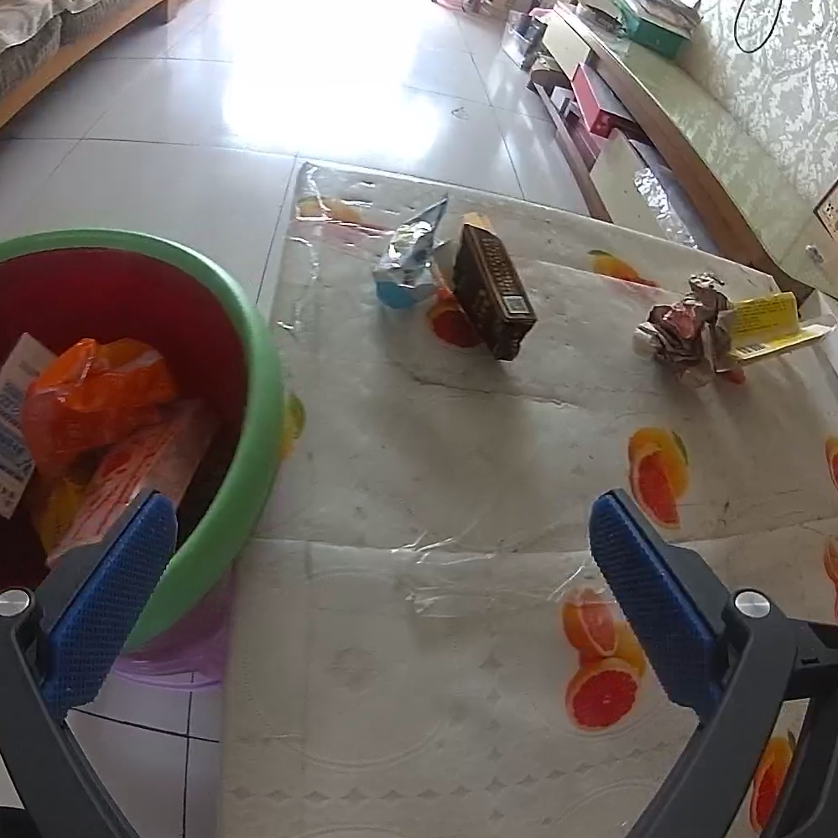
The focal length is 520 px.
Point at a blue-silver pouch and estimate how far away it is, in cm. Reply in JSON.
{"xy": [407, 258], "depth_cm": 30.5}
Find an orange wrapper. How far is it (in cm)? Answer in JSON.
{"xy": [91, 392], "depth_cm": 24.6}
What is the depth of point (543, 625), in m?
0.214
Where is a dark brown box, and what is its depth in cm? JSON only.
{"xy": [493, 292], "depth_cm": 28.2}
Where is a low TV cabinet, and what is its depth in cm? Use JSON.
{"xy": [678, 99], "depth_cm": 104.3}
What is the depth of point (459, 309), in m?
0.332
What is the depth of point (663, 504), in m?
0.270
